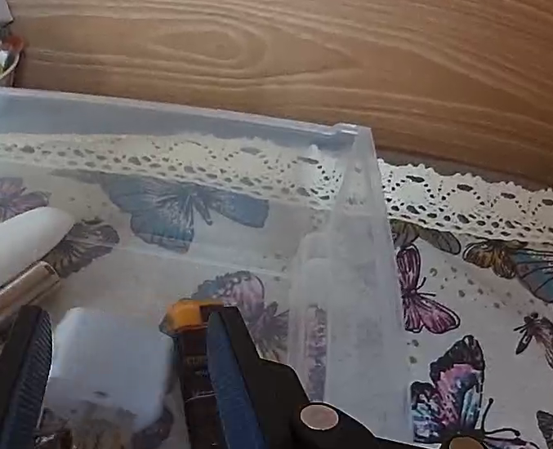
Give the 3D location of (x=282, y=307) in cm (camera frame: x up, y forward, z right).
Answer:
(-3.7, 22.5, 0.3)

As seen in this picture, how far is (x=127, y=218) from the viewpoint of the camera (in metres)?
0.248

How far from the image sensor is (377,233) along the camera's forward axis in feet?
0.525

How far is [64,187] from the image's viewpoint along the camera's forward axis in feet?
0.840

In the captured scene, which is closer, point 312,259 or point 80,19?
point 312,259

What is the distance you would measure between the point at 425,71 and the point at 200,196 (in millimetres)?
178

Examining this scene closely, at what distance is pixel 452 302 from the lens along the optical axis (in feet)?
0.794

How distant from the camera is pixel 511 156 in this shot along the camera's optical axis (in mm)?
357

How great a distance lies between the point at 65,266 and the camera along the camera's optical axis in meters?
0.218

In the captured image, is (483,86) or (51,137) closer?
(51,137)

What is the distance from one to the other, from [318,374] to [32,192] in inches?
6.92

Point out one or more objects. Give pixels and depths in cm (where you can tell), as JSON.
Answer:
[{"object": "butterfly cloth", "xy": [548, 313], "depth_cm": 25.0}, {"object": "clear bin", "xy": [344, 231]}]

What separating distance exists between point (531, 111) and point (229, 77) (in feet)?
0.736

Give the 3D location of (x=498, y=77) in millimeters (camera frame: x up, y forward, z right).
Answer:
(96, 320, 162)

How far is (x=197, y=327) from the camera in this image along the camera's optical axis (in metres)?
0.192

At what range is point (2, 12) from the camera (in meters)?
0.281

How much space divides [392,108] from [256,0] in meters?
0.119

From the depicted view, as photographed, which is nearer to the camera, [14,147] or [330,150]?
[330,150]
